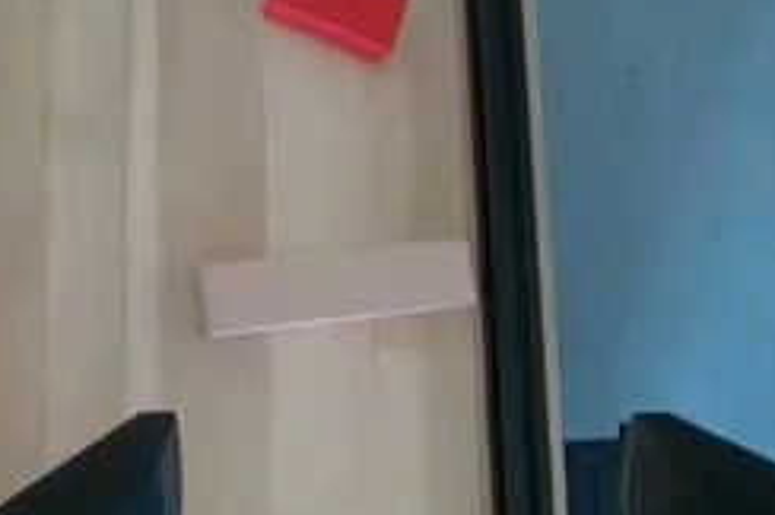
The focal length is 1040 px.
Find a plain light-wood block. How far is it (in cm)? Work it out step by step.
Position in the image: (293, 290)
Endpoints: (201, 302), (472, 270)
Size in the image = sqrt((472 - 201)^2 + (302 - 270)^2) = 273 px
Actual size ≈ 12.3 cm
Depth = focal length * actual size / size in the image = 1040 * 12.3 / 273 = 46.9 cm
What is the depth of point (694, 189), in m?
1.445
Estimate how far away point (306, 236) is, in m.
0.455
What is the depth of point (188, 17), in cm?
45.4
